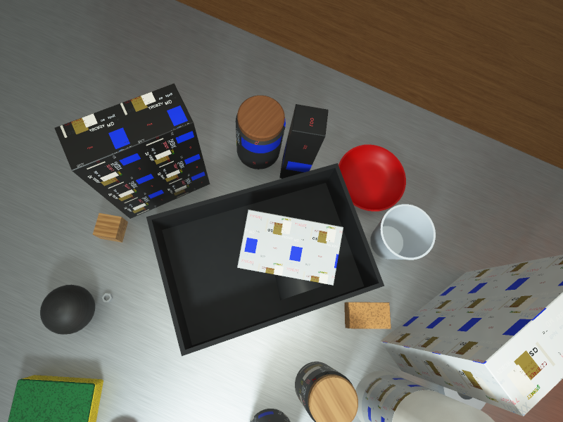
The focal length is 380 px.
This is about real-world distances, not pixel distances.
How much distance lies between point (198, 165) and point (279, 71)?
28.1 cm

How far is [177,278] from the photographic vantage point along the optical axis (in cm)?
60.4

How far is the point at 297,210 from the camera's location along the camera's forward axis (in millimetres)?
651

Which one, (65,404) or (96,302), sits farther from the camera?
(96,302)

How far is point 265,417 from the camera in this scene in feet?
1.715

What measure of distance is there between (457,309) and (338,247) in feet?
0.582

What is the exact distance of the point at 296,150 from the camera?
0.546 m

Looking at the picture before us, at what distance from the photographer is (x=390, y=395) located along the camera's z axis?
0.478 meters

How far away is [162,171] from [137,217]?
144 mm

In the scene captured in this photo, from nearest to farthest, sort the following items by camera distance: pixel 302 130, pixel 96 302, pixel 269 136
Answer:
pixel 302 130 → pixel 269 136 → pixel 96 302

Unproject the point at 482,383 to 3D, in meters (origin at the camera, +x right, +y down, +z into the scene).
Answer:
(0.196, 0.169, 0.374)

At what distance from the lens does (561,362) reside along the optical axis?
354mm

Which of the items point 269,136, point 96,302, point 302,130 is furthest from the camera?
point 96,302

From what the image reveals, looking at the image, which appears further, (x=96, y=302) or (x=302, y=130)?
(x=96, y=302)

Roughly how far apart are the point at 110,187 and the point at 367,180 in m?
0.416

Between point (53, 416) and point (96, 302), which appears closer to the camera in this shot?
point (53, 416)

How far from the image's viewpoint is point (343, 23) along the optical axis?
64.74 inches

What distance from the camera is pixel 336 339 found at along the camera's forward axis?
0.606 metres

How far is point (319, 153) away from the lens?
686 mm

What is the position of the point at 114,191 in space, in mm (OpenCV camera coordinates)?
(-221, -26, 506)

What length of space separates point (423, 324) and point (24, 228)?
0.626 metres

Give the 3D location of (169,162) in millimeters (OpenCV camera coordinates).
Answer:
(-147, -64, 503)

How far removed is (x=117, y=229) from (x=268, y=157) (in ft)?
0.850
